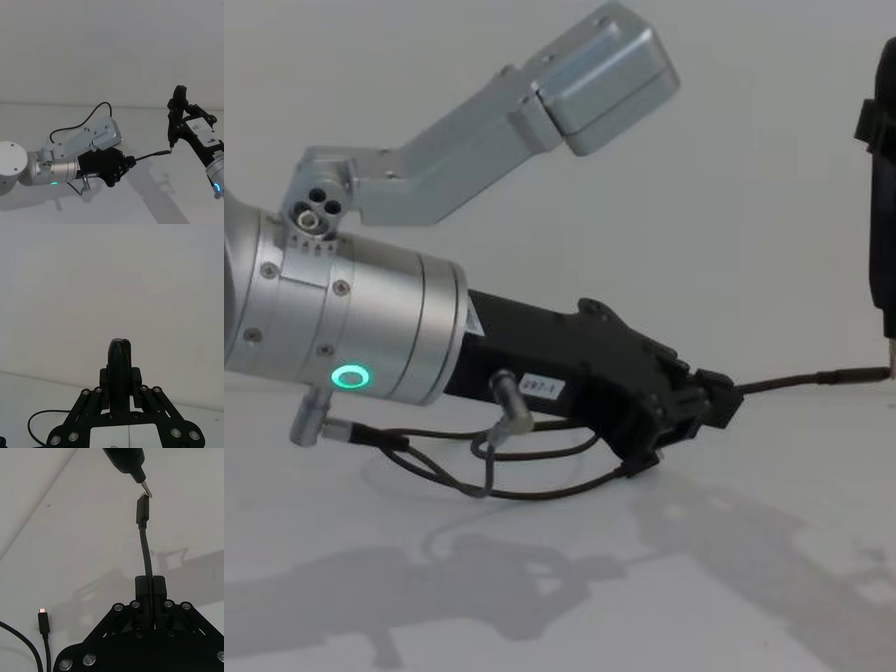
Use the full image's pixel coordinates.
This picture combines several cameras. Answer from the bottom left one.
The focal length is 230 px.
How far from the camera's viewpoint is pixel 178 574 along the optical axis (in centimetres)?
28.6

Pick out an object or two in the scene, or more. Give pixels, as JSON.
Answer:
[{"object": "slim plug", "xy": [142, 509]}]

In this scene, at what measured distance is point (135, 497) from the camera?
0.417 metres

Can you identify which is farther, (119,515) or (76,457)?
(76,457)

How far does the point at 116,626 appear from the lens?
140 millimetres

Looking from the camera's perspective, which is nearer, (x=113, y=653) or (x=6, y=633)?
(x=113, y=653)

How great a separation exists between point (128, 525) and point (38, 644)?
208 mm

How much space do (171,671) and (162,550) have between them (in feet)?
0.769

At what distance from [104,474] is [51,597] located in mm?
300

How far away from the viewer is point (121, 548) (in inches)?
13.53

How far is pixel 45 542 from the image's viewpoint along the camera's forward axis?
40.2 centimetres

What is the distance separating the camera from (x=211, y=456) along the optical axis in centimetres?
43.8

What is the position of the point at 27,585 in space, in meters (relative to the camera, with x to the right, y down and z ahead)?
(-0.119, 0.036, 0.349)

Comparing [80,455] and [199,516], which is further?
[80,455]

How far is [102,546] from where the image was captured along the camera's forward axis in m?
0.357

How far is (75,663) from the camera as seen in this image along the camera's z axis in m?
0.105

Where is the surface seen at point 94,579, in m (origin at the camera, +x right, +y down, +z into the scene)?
(-0.022, 0.026, 0.320)
